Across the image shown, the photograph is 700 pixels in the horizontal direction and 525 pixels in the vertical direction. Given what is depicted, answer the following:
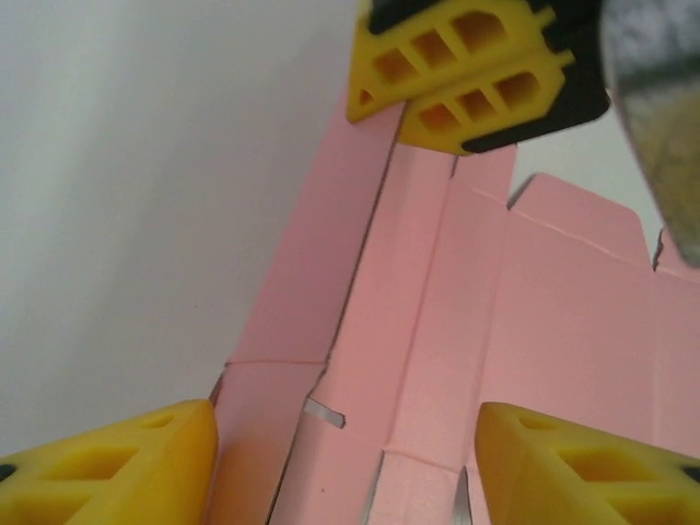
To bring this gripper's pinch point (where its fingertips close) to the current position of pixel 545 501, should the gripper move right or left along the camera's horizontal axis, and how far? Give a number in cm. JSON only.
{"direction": "right", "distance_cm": 2.8}

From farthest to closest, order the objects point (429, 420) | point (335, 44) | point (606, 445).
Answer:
point (335, 44) > point (429, 420) > point (606, 445)

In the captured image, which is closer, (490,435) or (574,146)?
(490,435)

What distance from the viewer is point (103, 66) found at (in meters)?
0.250

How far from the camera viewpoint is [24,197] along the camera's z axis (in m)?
0.226

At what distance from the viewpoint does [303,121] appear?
26.1 cm

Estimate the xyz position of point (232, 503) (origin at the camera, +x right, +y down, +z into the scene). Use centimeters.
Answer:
(-2.3, 4.9, 8.7)

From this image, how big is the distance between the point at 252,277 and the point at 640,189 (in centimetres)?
26.3

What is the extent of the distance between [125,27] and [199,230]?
0.137 meters

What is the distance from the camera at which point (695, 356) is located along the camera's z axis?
0.871 ft

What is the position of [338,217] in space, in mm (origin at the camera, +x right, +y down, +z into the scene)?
(-2, -13, 122)

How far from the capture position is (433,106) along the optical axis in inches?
5.33

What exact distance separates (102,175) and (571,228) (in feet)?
0.920

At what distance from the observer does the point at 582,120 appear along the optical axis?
117 millimetres

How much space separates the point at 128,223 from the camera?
23.1 cm

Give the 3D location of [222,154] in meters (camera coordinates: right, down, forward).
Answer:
(-0.072, -0.062, 0.248)

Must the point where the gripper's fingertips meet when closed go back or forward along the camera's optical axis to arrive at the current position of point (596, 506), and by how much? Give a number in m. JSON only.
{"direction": "back", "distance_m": 0.038}

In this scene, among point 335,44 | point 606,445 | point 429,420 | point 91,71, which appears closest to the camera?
point 606,445

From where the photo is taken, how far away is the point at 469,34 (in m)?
0.109

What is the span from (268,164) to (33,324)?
0.147m

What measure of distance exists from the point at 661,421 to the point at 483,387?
0.377 feet

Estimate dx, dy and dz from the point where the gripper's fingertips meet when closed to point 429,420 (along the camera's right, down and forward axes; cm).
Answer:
(4.1, 4.7, 12.8)

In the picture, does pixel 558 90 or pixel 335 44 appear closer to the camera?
pixel 558 90

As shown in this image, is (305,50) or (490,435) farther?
(305,50)

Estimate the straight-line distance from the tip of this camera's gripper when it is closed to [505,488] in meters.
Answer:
0.032

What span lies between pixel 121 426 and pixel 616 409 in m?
0.266

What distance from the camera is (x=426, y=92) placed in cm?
12.7
